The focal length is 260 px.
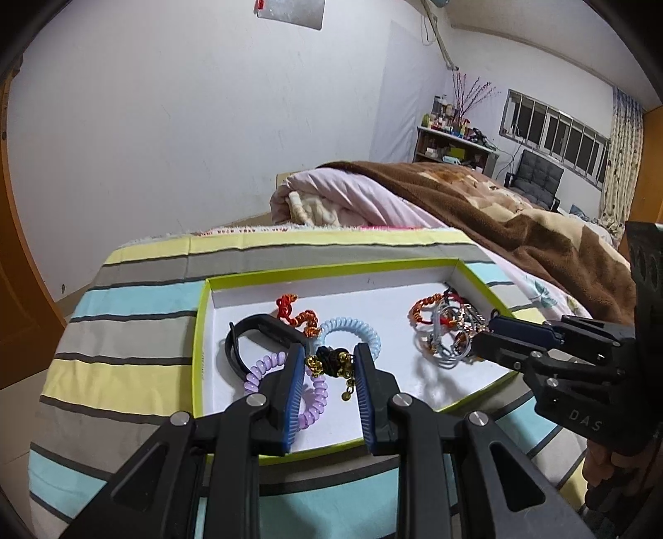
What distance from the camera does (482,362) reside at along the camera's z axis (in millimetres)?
199

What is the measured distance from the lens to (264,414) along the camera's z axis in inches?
3.00

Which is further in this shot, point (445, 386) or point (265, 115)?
point (265, 115)

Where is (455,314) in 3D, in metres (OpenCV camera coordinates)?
(0.126, 0.030, 0.228)

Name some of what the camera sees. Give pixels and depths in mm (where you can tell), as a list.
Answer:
- black band [249, 331]
- pink quilt [332, 200]: 578 mm
- brown blanket [517, 214]: 554 mm
- blue spiral tie [355, 329]
- purple spiral tie [260, 372]
- red cord [284, 309]

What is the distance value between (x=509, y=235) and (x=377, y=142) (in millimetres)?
1474

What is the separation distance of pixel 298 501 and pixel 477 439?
0.115 m

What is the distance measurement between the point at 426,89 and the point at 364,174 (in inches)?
79.79

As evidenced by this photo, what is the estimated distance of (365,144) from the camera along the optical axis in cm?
160.7

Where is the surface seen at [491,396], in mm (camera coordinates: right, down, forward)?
(142, 96, 171)

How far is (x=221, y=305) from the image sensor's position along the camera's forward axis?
0.724 ft

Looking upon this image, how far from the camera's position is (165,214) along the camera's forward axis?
0.950 meters

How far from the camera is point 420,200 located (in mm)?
571

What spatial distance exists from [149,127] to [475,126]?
8.617ft

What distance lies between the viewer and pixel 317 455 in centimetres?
12.5

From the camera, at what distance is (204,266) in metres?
0.268

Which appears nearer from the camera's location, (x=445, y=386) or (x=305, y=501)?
(x=305, y=501)

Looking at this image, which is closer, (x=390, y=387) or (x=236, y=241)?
(x=390, y=387)
